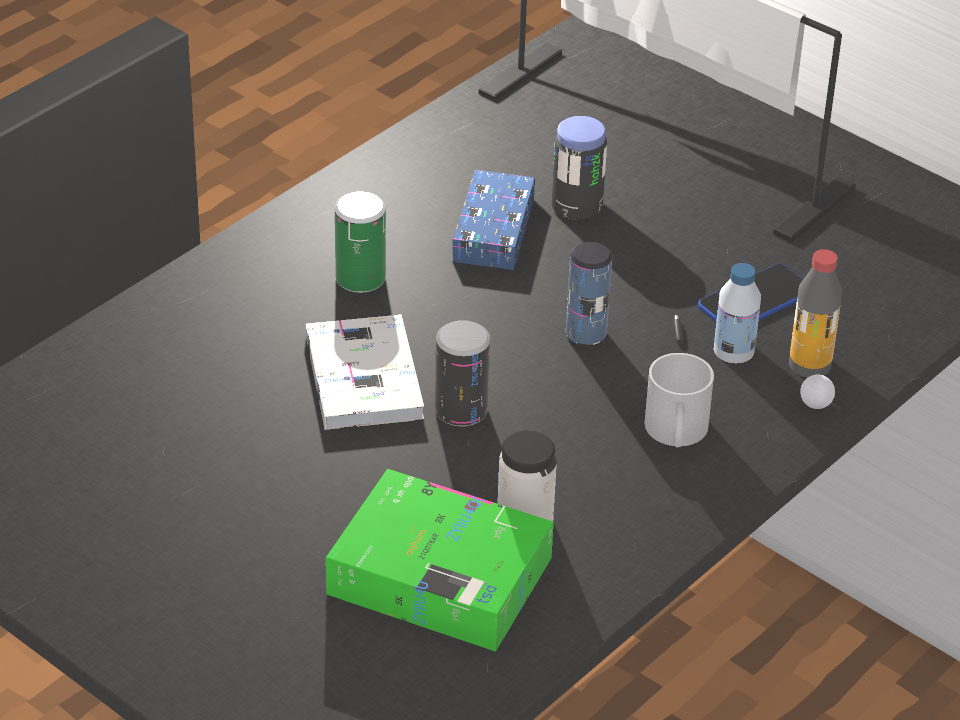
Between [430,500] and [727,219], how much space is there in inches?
29.43

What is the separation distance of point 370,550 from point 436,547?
75mm

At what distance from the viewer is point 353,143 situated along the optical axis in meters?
5.087

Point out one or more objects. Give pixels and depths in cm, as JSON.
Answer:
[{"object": "book", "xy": [364, 372], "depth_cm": 320.7}, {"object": "ball", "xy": [817, 391], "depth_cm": 317.9}]

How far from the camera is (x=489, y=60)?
5323 millimetres

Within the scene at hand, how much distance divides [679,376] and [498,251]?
0.350m

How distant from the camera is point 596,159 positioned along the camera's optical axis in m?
3.426

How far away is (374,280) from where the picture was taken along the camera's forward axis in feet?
10.993

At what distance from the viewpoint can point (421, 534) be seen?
2.933m

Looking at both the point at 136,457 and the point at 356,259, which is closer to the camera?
the point at 136,457

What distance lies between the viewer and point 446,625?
288.6 centimetres

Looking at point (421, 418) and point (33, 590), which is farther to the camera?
point (421, 418)

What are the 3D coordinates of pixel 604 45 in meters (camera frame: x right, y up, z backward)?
(0.186, 0.469, -3.822)

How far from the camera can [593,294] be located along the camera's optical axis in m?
3.230

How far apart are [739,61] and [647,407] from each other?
56.8cm

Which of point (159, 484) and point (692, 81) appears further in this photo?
point (692, 81)

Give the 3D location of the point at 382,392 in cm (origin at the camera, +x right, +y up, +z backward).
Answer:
(-12.1, -4.0, -317.8)

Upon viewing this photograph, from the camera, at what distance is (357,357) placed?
3.228 meters
